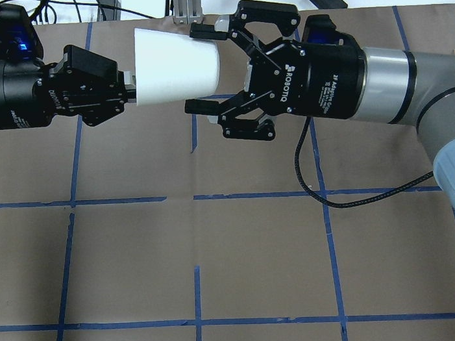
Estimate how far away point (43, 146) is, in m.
0.953
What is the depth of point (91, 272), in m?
0.833
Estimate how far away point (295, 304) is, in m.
0.793
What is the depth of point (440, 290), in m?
0.786
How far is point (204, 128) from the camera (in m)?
0.949
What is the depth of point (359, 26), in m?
1.042
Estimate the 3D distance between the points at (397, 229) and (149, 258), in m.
0.460
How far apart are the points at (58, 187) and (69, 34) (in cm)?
41.1
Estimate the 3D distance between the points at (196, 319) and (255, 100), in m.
0.440
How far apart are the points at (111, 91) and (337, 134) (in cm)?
58.4
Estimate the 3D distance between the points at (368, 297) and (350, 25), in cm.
62.8
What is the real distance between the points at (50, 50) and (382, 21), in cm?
77.1
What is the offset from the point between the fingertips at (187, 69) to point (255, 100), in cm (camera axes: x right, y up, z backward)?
7.2, -3.3, 0.1
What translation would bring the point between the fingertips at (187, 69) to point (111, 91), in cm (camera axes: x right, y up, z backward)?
-8.2, -2.1, -0.8
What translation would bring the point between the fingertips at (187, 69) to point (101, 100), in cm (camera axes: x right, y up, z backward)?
-9.7, -2.6, -2.6
